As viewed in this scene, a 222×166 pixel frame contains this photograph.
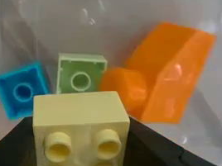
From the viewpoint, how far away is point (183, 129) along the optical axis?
9.24 inches

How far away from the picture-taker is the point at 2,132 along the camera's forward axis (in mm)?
204

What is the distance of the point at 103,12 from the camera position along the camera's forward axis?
0.644 ft

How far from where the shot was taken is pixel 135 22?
203 mm

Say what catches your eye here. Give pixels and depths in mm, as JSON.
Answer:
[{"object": "pale yellow block", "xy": [81, 141], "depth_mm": 93}]

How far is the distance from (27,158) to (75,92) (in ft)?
0.367

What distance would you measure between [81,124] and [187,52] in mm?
104

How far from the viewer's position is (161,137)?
8.9 centimetres

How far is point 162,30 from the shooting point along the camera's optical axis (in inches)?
7.47

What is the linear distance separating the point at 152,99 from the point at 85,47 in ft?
0.215

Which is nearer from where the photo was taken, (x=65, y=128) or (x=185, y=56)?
(x=65, y=128)

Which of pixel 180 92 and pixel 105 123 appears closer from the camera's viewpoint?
pixel 105 123

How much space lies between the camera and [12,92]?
174mm

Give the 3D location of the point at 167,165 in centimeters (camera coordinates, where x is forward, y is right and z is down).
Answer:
(7.1, 1.3, 2.1)

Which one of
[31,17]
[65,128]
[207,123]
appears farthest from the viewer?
[207,123]

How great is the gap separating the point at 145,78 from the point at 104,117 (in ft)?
0.266

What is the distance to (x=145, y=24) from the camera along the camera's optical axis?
0.205 metres

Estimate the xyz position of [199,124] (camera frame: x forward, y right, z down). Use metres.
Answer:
(0.236, 0.070, 0.034)
